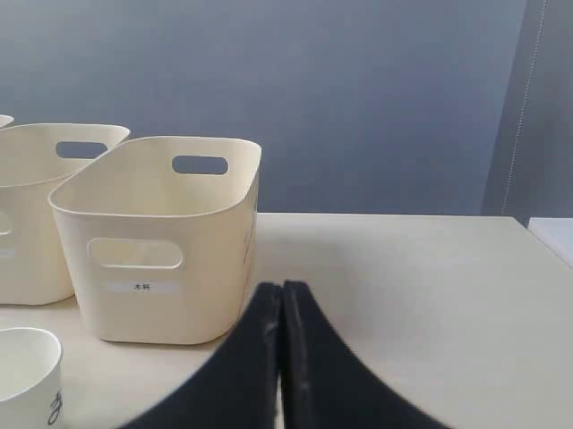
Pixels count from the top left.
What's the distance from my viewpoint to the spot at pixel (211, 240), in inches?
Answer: 14.7 in.
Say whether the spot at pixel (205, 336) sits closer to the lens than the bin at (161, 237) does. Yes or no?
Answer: No.
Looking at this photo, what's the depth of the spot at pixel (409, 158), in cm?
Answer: 100.5 cm.
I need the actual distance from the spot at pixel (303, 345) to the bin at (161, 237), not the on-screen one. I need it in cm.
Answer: 29.7 cm.
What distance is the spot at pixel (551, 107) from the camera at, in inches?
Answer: 34.9 in.
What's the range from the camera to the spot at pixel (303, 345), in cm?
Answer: 8.4 cm.
